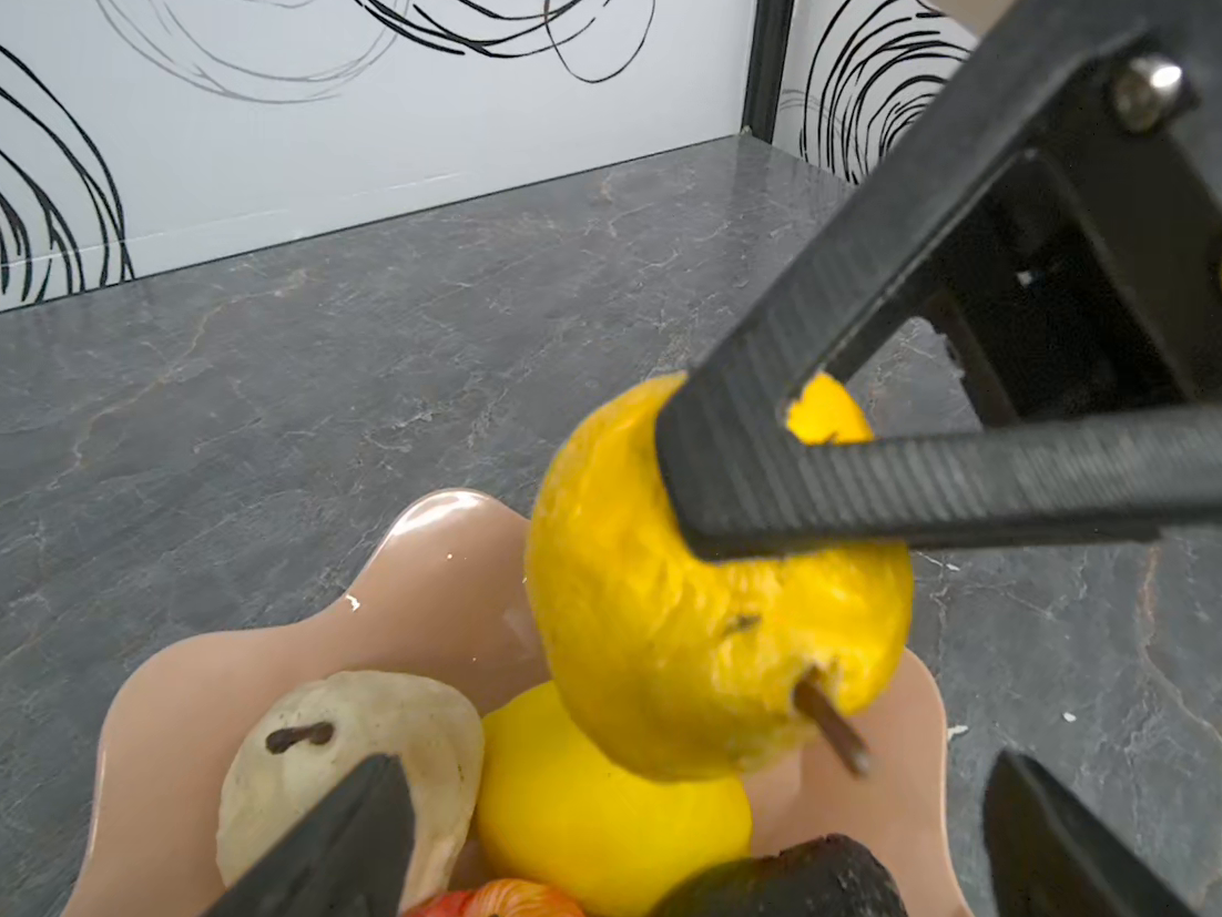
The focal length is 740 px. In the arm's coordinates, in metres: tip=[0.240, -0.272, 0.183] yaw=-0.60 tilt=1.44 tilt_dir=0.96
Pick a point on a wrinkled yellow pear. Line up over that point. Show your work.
Wrinkled yellow pear: pixel (704, 642)
Where the gripper would land: (696, 793)
Error right in the picture: about -0.002 m
Error up in the picture: about 0.002 m
Picture right, in the arm's axes = (cos(yaw), sin(yaw)) = (cos(-0.60), sin(-0.60)) = (0.825, -0.565)
Picture up, in the arm's axes = (-sin(yaw), cos(yaw)) = (0.565, 0.825)
Move = error right * picture right + error up * picture up = -0.002 * (0.825, -0.565) + 0.002 * (0.565, 0.825) = (-0.001, 0.003) m
New position = tip + move = (0.240, -0.272) + (-0.001, 0.003) = (0.239, -0.269) m
Length of the move = sqrt((-0.001)^2 + 0.003^2) = 0.003 m
Lined up already (within 0.02 m)? 0.003 < 0.02, so yes
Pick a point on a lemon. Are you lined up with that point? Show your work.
Lemon: pixel (600, 822)
Where the gripper would land: (696, 793)
Error right in the picture: about -0.014 m
Error up in the picture: about 0.052 m (measured parallel to the ground, though from here the point appears below the landing spot)
Picture right, in the arm's axes = (cos(yaw), sin(yaw)) = (cos(-0.60), sin(-0.60)) = (0.825, -0.565)
Picture up, in the arm's axes = (-sin(yaw), cos(yaw)) = (0.565, 0.825)
Move = error right * picture right + error up * picture up = -0.014 * (0.825, -0.565) + 0.052 * (0.565, 0.825) = (0.018, 0.051) m
New position = tip + move = (0.240, -0.272) + (0.018, 0.051) = (0.258, -0.221) m
Length of the move = sqrt(0.018^2 + 0.051^2) = 0.054 m
Lined up (within 0.02 m)? 0.054 >= 0.02, so no
